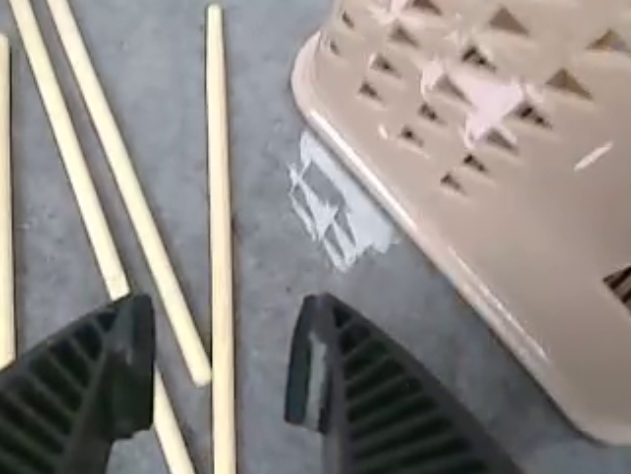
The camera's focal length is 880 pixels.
### Not the pixel distance, the real one: how far is the point at (175, 368) from the beige perforated plastic basket at (559, 2)? Round it.
Roughly 14 cm.

### The point at (209, 2) closer than 10 cm to the lens?
No

### Give me the direct distance from the lone chopstick at (219, 181) to the point at (223, 109). Round it.
Close to 2 cm.

### What's the range from the camera to the beige perforated plastic basket at (559, 2)? Round it.
15 cm.

